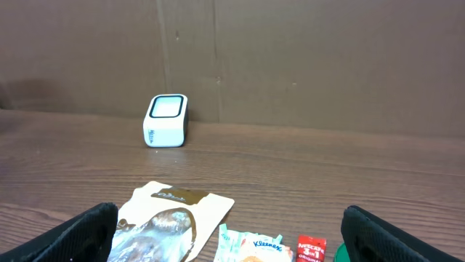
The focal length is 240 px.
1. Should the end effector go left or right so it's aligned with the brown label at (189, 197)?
Left, that's it.
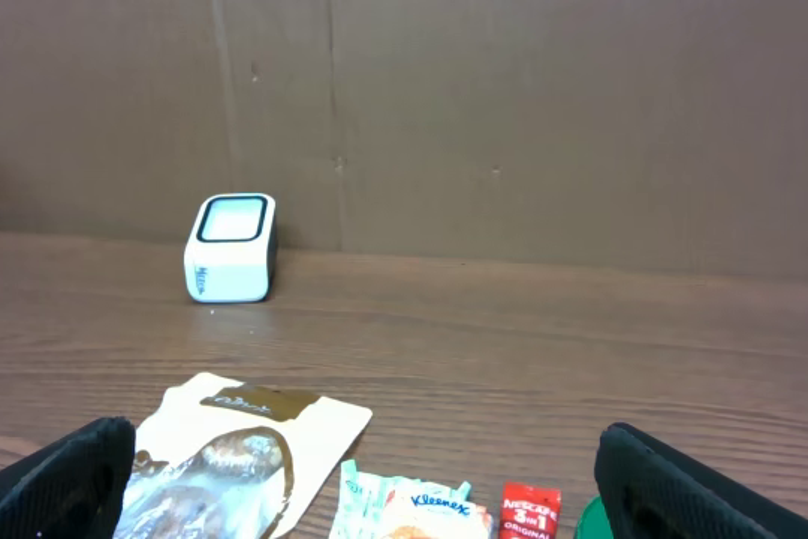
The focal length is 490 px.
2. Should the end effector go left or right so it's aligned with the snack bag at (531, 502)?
Right, that's it.
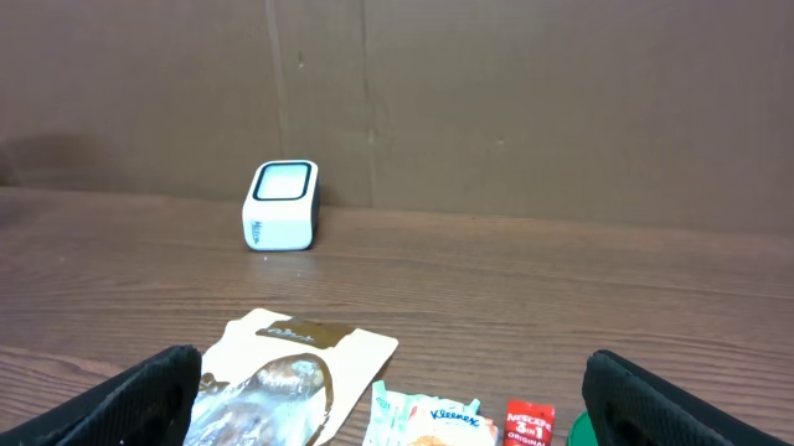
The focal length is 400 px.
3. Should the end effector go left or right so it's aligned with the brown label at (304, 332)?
Left, that's it.
